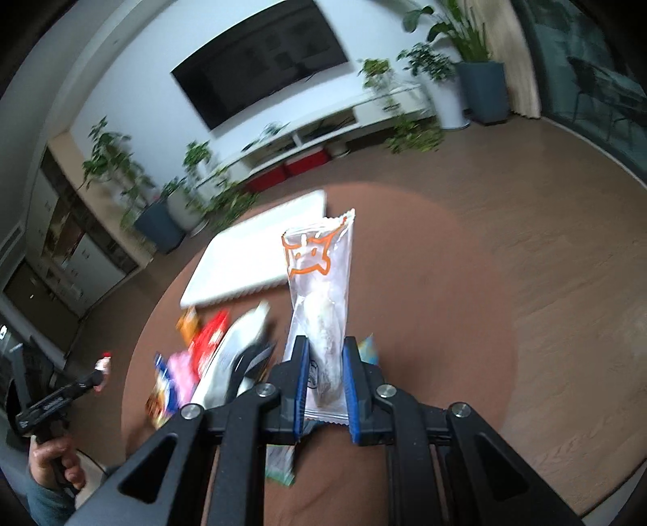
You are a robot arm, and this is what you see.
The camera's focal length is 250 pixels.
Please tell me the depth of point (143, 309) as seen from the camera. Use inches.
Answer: Maybe 71.9 inches.
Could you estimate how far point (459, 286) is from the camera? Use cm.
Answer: 23.1 centimeters from the camera.
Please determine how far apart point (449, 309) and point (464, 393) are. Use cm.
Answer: ~8.6 centimeters
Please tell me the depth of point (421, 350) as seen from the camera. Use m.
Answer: Approximately 0.209 meters.
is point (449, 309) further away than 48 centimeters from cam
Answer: No.
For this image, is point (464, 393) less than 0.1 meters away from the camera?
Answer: No.
